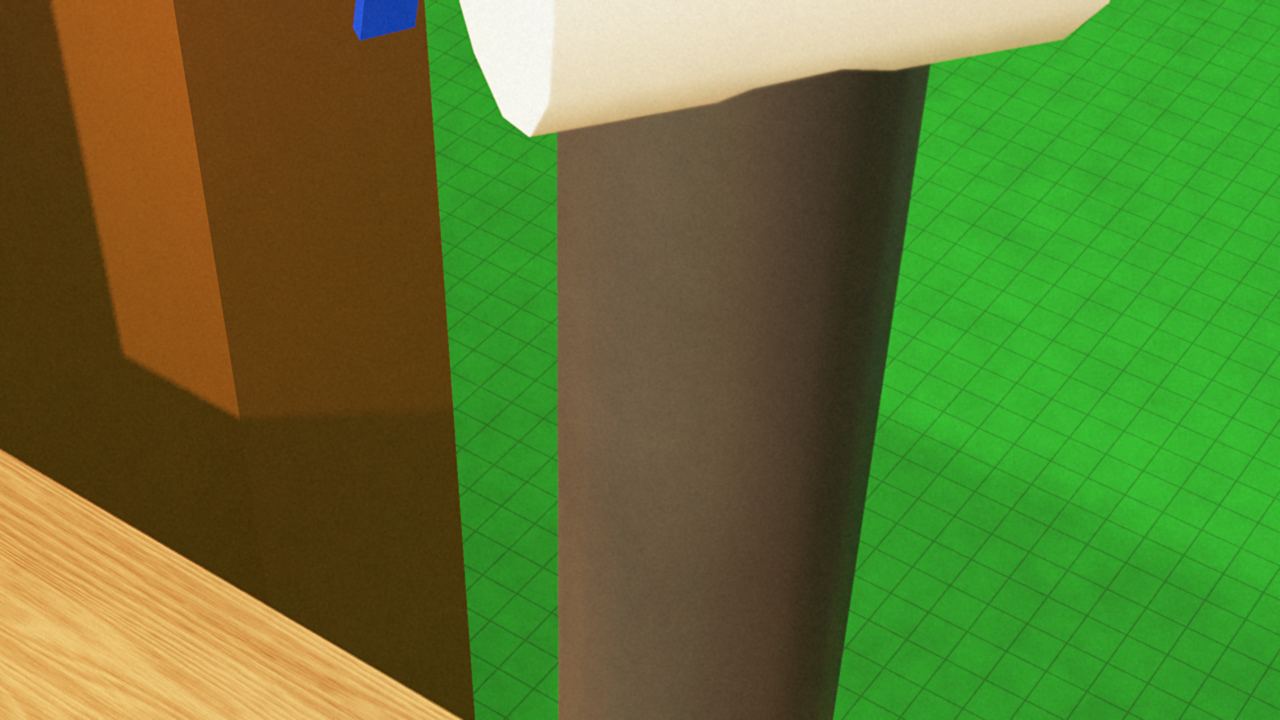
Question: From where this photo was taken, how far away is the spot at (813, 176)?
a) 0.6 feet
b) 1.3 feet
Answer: b

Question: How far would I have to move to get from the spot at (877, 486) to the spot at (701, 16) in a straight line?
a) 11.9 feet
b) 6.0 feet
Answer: b

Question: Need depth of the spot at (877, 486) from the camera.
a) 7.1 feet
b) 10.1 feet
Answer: a

